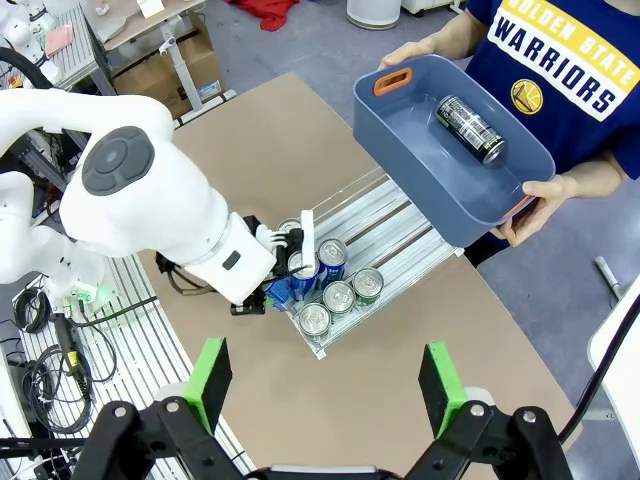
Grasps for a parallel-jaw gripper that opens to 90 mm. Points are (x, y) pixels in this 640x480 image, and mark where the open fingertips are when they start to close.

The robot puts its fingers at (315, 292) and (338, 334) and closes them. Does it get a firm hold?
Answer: Yes

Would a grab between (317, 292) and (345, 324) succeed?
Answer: Yes

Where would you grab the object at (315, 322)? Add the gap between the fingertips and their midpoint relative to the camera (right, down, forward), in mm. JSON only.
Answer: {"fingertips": [[330, 279], [348, 323]], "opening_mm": 80, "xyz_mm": [34, 86, 594]}

